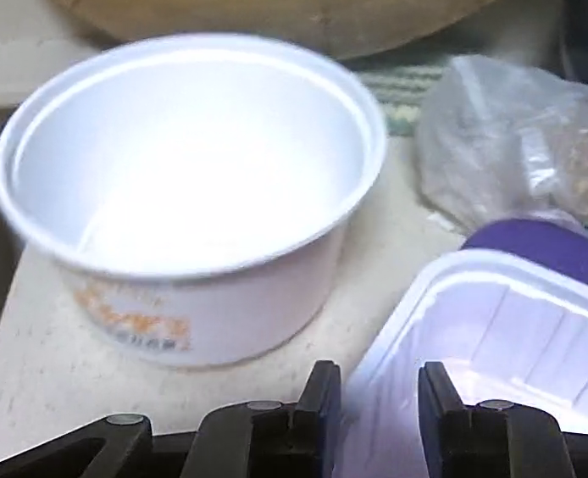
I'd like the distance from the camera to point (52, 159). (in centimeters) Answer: Approx. 24.9 cm.
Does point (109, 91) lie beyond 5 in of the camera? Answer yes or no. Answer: Yes.
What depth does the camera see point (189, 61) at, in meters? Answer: Approx. 0.278 m.
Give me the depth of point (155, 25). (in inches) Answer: Approx. 15.2 in.
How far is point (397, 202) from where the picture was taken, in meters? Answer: Approx. 0.327 m.
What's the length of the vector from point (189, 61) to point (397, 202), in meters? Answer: Approx. 0.129 m.
